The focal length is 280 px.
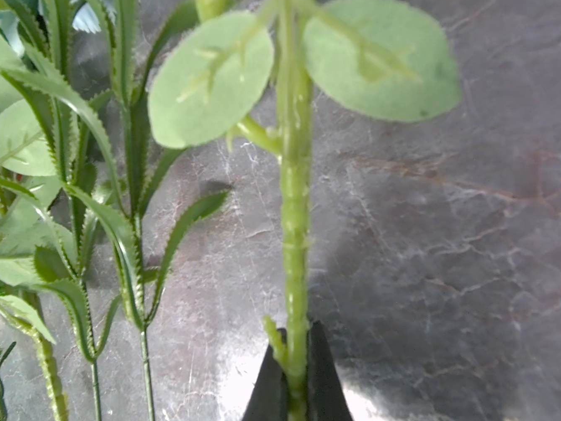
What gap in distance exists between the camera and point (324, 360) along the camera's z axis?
0.083 meters

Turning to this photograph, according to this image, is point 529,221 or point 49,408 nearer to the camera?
point 529,221

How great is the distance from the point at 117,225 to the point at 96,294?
0.256 feet

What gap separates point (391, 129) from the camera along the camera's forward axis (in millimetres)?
84

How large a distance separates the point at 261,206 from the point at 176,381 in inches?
3.47

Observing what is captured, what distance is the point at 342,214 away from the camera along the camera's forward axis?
0.307 feet

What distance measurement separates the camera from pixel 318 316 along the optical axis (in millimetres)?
101

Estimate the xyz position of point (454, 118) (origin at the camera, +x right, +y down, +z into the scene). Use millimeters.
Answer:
(50, -25, 77)

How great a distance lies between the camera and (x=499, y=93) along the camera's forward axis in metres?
0.071

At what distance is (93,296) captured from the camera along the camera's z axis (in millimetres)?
157

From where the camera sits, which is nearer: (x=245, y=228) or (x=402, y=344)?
(x=402, y=344)

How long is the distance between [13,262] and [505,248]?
19.7 centimetres

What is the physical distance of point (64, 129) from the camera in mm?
116

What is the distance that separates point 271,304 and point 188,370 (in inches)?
2.13

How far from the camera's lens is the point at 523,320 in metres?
0.075

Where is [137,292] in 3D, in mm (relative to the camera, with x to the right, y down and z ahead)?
(-54, 29, 111)

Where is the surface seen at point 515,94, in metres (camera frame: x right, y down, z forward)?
(0.062, -0.029, 0.070)

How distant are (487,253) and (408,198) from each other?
25 millimetres

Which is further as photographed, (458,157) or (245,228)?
(245,228)

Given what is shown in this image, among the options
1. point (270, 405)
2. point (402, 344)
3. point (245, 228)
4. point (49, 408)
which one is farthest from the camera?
point (49, 408)

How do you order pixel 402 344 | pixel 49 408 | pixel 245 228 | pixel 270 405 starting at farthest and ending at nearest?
pixel 49 408
pixel 245 228
pixel 402 344
pixel 270 405

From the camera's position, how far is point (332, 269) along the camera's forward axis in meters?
0.097
